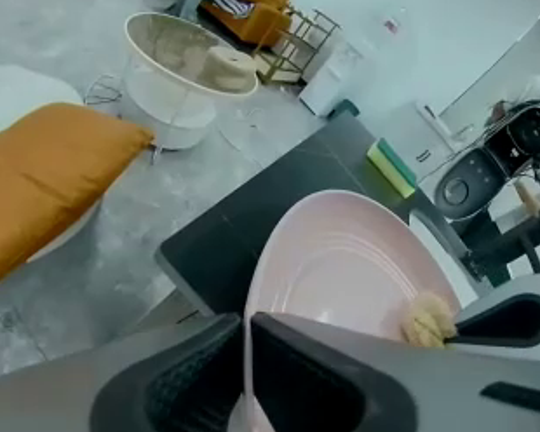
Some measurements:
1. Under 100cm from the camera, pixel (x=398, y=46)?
no
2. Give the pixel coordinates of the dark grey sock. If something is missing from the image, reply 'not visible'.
not visible
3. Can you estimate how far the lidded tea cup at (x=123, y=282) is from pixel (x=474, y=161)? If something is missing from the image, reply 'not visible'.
not visible
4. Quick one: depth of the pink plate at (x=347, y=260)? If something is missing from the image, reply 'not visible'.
18.4cm
